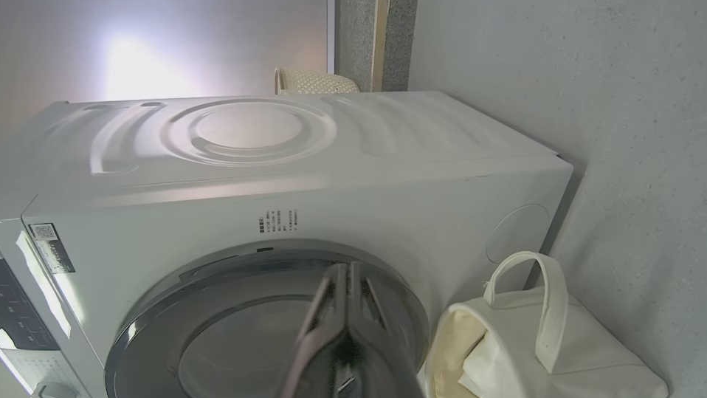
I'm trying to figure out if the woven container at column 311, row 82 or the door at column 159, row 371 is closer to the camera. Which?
The door
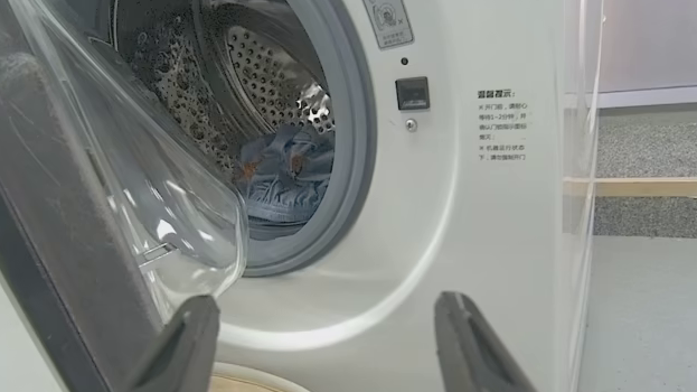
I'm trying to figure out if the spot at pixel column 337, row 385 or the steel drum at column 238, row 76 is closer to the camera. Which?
The spot at pixel column 337, row 385
